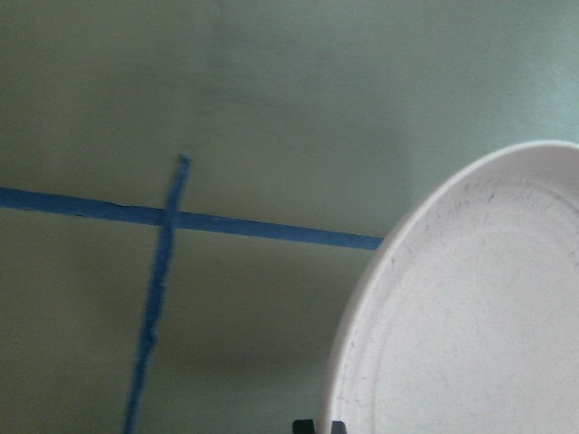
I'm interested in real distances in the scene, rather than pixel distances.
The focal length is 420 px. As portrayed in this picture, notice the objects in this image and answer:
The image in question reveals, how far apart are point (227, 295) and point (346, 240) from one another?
93 millimetres

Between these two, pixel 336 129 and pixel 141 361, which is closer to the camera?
pixel 141 361

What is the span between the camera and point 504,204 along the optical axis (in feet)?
0.72

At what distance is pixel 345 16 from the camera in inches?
11.34

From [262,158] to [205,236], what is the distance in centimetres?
6.1

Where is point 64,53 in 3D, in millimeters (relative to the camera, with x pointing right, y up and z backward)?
(-115, 85, -215)

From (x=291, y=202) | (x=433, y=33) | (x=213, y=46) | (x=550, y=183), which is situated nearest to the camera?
(x=550, y=183)

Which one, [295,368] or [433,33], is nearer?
[295,368]

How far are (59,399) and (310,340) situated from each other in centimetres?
15.3

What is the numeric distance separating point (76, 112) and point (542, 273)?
266 mm

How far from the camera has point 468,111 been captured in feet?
1.12

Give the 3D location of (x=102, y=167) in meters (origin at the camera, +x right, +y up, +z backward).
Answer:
(-0.101, 0.028, -0.227)

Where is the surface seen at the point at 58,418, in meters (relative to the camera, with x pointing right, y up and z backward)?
(-0.124, -0.107, -0.224)

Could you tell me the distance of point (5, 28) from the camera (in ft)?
0.67

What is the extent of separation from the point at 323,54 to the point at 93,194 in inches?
6.69

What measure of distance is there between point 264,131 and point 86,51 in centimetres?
10.7

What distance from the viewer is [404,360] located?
20.0 cm

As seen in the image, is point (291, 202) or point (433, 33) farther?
point (433, 33)

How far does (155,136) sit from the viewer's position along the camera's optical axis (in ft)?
0.78

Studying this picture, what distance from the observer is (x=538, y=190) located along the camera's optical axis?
22.3 cm

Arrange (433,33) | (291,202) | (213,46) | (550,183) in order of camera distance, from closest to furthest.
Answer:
(550,183) < (213,46) < (291,202) < (433,33)

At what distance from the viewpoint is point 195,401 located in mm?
257

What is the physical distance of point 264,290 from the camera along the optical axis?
0.27 meters
